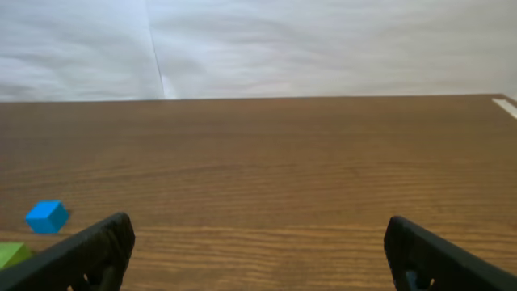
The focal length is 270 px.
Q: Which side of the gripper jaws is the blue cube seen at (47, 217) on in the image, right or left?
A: Left
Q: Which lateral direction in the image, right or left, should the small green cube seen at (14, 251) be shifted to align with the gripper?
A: Right
